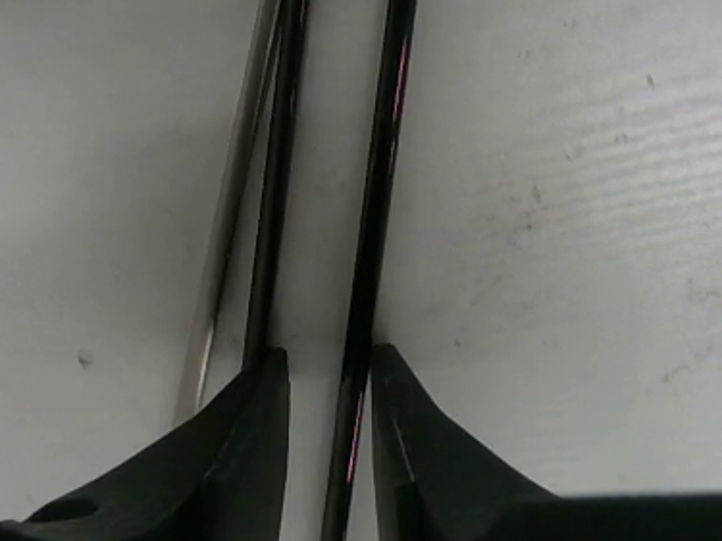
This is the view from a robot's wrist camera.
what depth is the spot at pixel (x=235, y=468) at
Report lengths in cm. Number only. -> 9.6
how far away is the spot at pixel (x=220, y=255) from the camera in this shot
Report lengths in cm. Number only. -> 14.2
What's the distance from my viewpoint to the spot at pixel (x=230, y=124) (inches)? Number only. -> 5.0
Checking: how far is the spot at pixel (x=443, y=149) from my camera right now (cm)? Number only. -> 12.7
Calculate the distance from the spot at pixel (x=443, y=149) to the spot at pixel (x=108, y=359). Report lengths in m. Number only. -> 0.082
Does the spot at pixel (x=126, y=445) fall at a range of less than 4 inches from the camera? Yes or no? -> no
